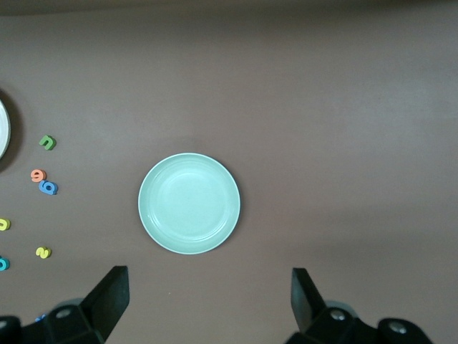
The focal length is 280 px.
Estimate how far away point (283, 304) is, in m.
0.573
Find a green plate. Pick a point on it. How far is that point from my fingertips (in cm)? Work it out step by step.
Where the fingertips would meet: pixel (212, 274), depth ~ 16.4 cm
Green plate: pixel (188, 196), depth ~ 55.9 cm
Forward = object depth - fingertip depth = 55.9 - 16.4 = 39.5 cm
Right of the fingertips ~ -7.4 cm
Down from the fingertips ~ -1.2 cm
Straight-line distance = sqrt(forward**2 + right**2 + down**2) = sqrt(39.5**2 + (-7.4)**2 + (-1.2)**2) = 40.2 cm
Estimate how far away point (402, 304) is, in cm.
56.9
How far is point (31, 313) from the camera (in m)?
0.582
